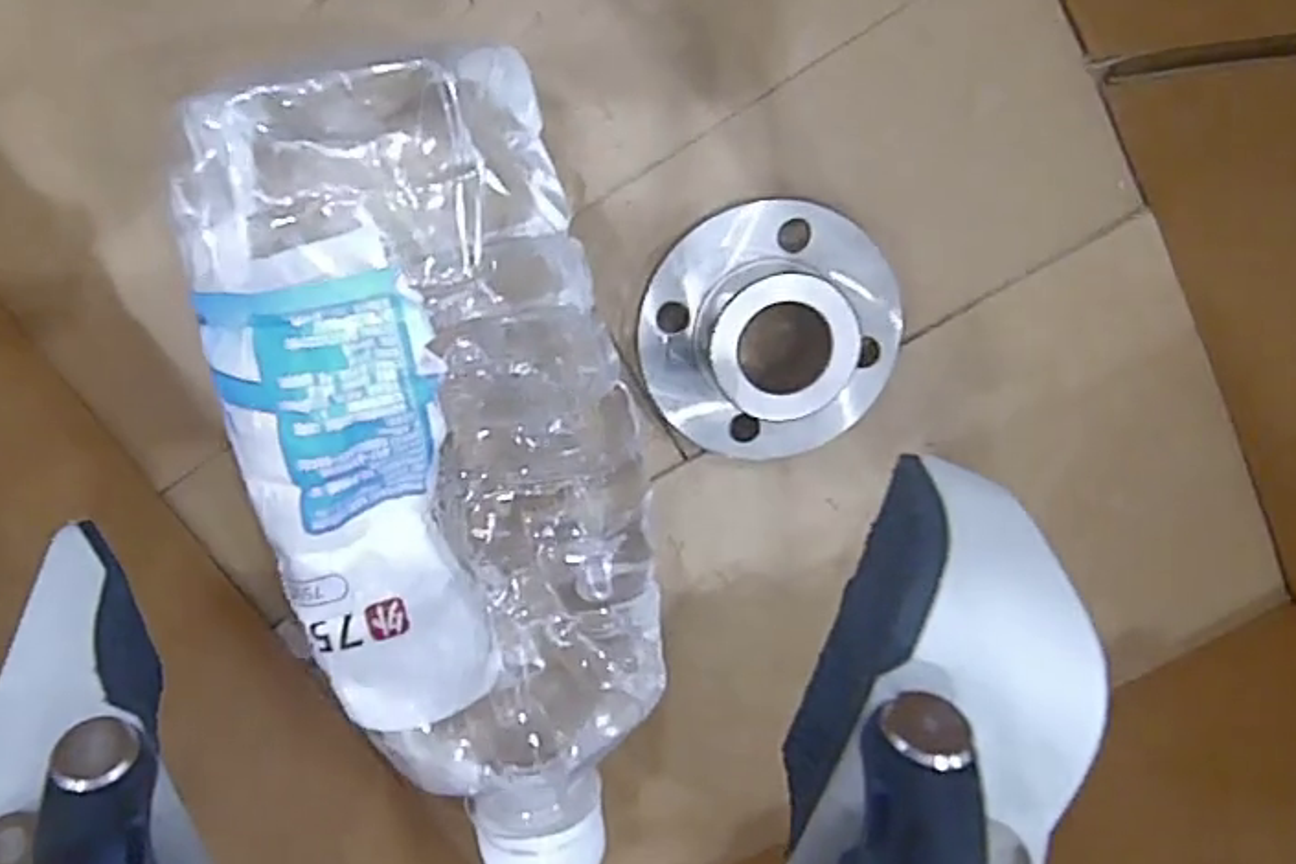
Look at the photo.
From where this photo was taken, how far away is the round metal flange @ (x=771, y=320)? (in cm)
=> The camera is 19.2 cm from the round metal flange @ (x=771, y=320).
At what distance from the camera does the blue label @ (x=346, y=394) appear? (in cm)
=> The camera is 15.3 cm from the blue label @ (x=346, y=394).
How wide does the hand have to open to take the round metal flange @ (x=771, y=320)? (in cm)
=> Approximately 5.7 cm.
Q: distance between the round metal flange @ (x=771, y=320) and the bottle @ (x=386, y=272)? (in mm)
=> They're about 87 mm apart.
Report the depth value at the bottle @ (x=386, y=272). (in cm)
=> It's 15.0 cm away.
